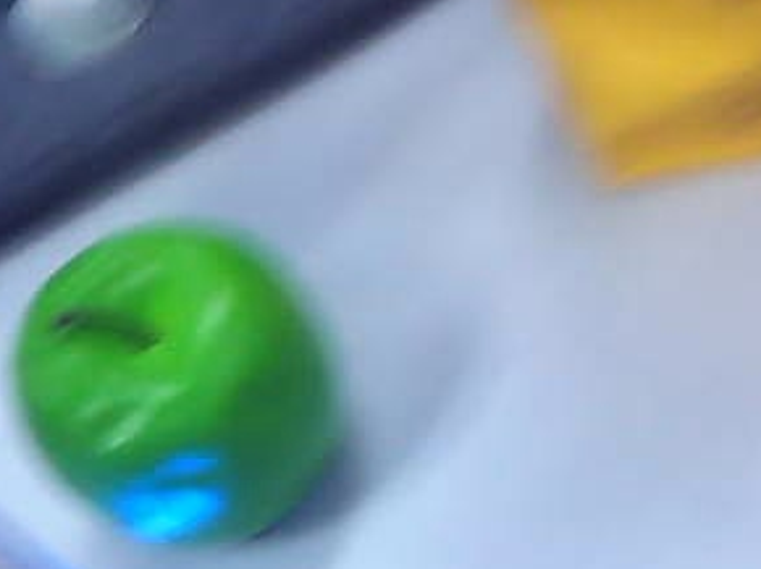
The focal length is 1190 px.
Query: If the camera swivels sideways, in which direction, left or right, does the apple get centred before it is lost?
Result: Left.
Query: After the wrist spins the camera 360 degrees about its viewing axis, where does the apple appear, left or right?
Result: Left.
